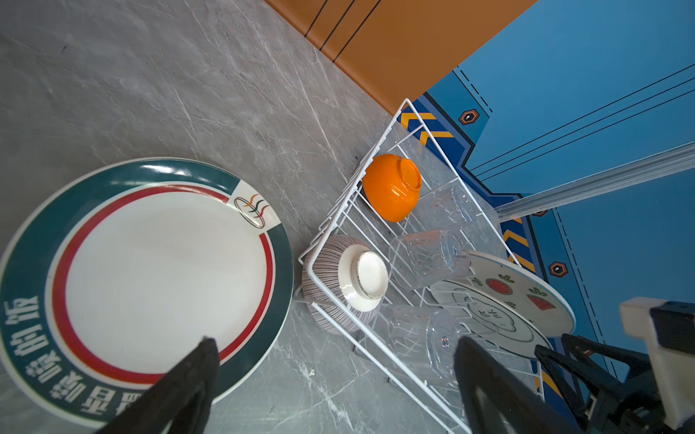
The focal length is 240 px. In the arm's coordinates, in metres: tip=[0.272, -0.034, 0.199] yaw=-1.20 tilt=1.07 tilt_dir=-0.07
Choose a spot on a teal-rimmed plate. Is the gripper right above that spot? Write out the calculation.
Teal-rimmed plate: at (158, 270)
Where the gripper would land: (211, 344)
Gap right in the image: about -0.058 m
Gap up in the image: about 0.053 m
Image right, in the arm's axes = (cos(yaw), sin(yaw)) = (cos(-1.20), sin(-1.20)) = (0.362, -0.932)
Image up, in the arm's axes = (-sin(yaw), cos(yaw)) = (0.932, 0.362)
Move = gap right * image right + gap up * image up = -0.058 * (0.362, -0.932) + 0.053 * (0.932, 0.362) = (0.028, 0.073) m
Target = tip + move = (0.272, -0.034) + (0.028, 0.073) = (0.300, 0.039) m
Distance to move = sqrt(0.028^2 + 0.073^2) = 0.078 m
Lined up (within 0.02 m)? 0.078 >= 0.02, so no
